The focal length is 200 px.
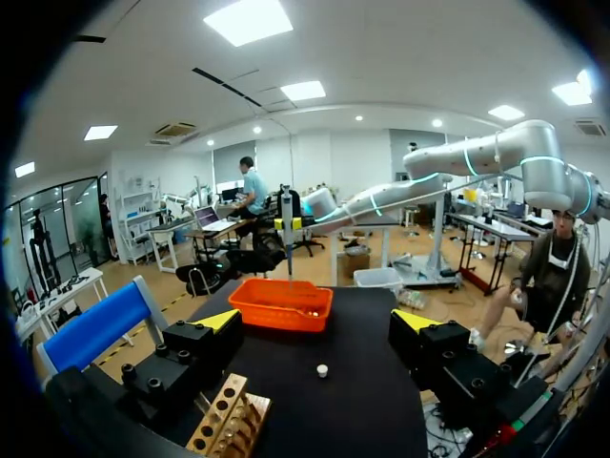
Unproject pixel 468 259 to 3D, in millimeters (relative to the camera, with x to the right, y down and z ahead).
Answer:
(2006, 270, 2073)

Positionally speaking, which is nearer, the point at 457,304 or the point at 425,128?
the point at 457,304

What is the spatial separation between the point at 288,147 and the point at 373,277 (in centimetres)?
454.2

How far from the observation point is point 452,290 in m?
1.833

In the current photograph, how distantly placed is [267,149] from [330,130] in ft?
6.130

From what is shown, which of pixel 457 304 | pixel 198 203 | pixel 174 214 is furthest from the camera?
pixel 174 214

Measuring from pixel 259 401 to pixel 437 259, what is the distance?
94.60 inches

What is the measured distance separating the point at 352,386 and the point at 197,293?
1328 millimetres

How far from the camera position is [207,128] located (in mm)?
3476

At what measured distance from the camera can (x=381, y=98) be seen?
2.767 m

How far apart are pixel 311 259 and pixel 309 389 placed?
2697mm

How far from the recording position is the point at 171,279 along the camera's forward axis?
8.163ft

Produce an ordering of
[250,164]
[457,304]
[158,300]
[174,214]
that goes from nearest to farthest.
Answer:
[457,304]
[158,300]
[250,164]
[174,214]

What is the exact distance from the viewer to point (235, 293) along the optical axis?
57.7cm

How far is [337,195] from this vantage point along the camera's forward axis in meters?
5.090

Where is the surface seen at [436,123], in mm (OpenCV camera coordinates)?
(2774, -2622, 3458)

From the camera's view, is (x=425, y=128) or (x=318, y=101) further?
(x=425, y=128)

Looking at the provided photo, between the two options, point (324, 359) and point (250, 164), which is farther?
point (250, 164)

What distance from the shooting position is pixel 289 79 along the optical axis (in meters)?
2.119

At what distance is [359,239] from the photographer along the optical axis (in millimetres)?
3013

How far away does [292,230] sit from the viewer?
495 mm

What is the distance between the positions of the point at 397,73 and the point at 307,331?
298.5cm

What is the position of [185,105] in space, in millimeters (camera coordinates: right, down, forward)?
(-1981, -2039, 2121)
